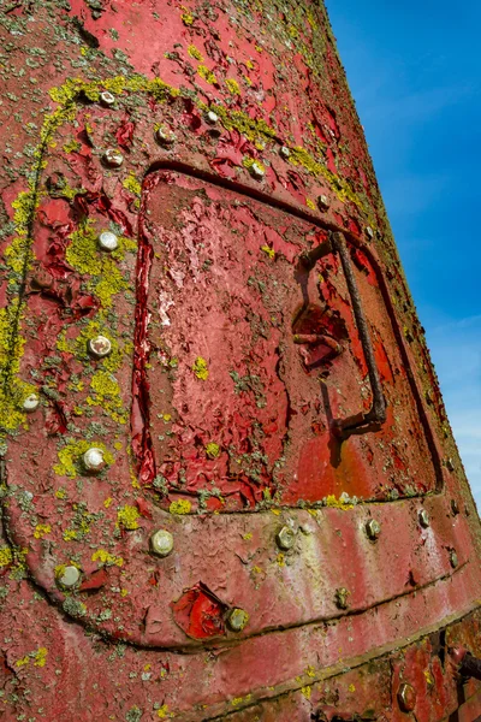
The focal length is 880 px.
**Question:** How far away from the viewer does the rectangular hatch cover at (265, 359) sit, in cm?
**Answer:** 99.3

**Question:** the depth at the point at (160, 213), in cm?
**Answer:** 97.3

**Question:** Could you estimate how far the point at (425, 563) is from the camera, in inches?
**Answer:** 41.3

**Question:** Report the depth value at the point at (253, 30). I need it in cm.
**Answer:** 117.8

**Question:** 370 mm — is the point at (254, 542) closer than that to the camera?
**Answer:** no

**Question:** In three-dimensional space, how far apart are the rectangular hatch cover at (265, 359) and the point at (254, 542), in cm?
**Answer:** 21.0

